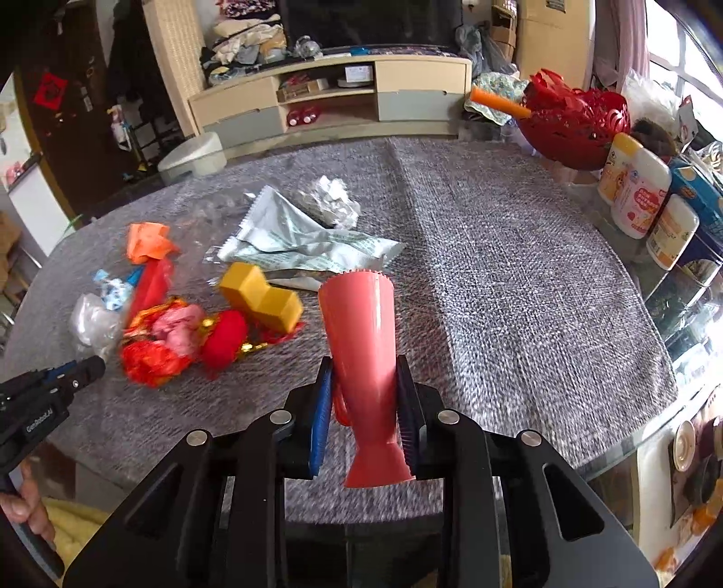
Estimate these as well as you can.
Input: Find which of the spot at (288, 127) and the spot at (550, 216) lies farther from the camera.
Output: the spot at (288, 127)
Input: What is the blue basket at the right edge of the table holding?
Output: The basket is red, not blue; an orange handle sticks out of it.
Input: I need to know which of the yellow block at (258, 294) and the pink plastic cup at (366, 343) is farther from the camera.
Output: the yellow block
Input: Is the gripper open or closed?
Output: The gripper is partly open, with its fingers closed around a pink object.
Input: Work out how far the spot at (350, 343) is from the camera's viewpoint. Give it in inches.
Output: 4.5 inches
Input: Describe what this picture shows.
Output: A black gripper holds a pink plastic cup-like object above a table with a grey cloth, where wrappers, yellow blocks and other small items are piled on the left, with a TV stand in the background.
